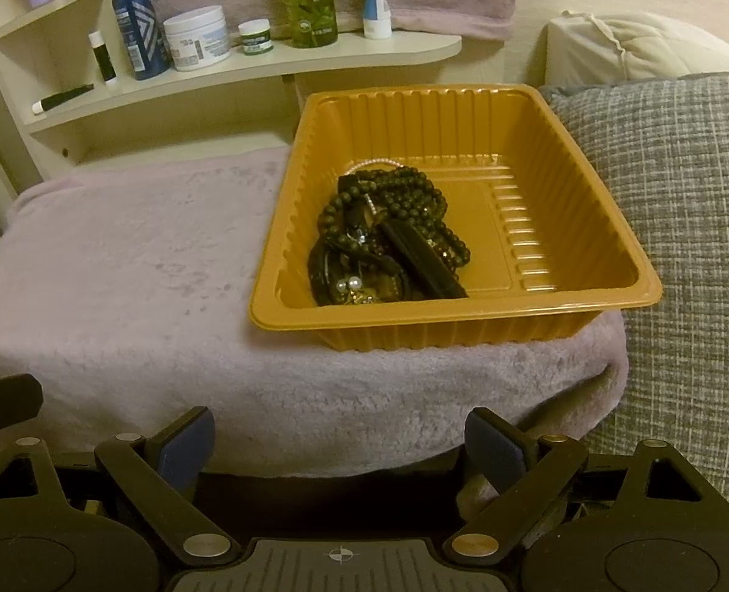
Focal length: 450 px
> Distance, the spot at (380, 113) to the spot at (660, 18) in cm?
31.9 centimetres
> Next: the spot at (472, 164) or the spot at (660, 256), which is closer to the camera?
the spot at (660, 256)
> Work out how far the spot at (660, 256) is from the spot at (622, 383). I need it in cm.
9.3 centimetres
